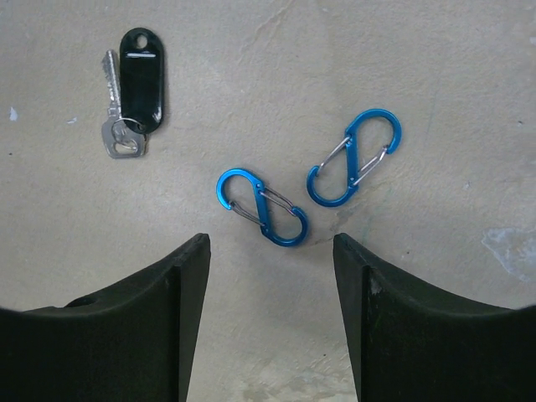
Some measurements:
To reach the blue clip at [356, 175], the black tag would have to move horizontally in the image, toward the right.
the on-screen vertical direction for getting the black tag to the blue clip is down
